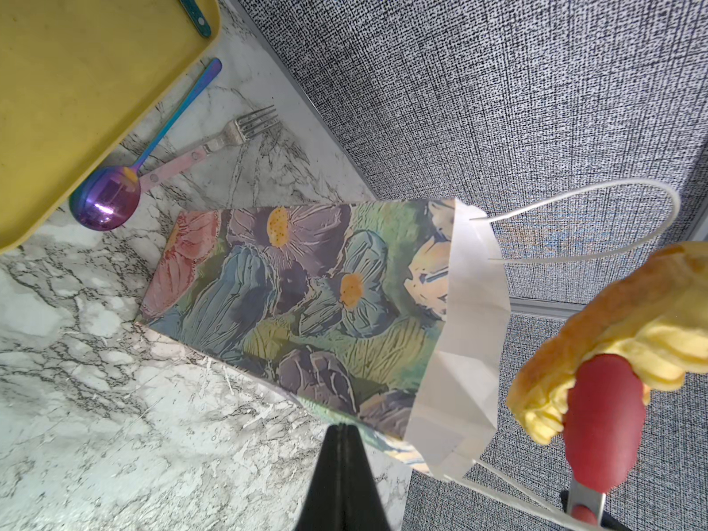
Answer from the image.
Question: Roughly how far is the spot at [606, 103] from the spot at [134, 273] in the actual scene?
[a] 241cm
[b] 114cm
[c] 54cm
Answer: [c]

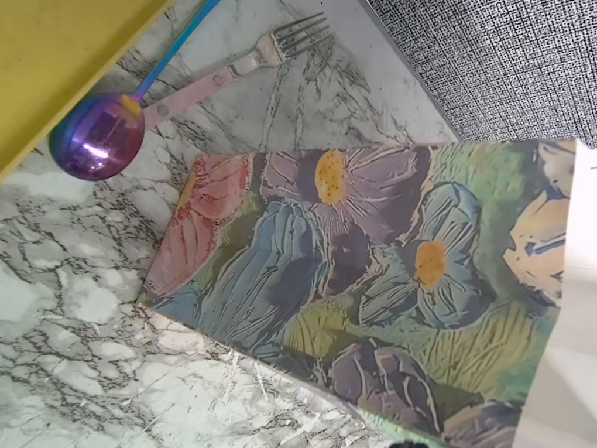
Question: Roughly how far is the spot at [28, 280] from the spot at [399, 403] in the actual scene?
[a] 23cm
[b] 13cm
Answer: [a]

